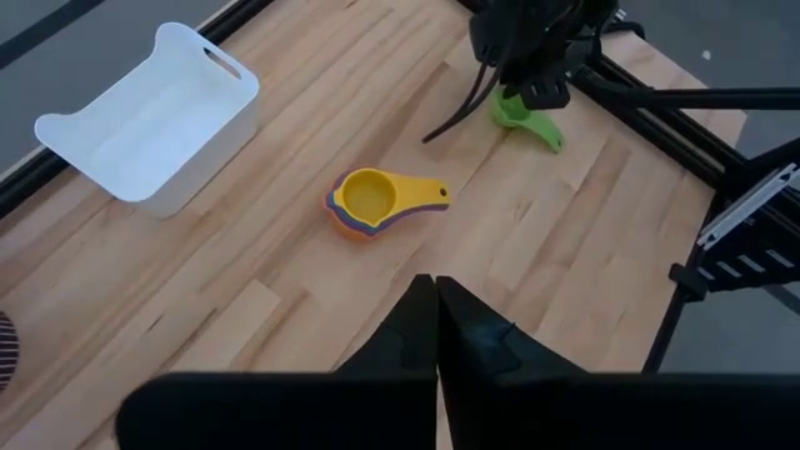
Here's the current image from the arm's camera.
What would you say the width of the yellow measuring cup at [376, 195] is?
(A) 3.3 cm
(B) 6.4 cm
B
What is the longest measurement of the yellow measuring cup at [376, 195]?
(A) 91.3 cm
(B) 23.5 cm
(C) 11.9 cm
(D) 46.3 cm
C
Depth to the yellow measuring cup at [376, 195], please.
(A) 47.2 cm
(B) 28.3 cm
A
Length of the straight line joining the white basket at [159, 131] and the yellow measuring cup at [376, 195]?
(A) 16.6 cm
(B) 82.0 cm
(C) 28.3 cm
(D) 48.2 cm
C
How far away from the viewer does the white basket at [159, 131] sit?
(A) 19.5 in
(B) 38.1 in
A
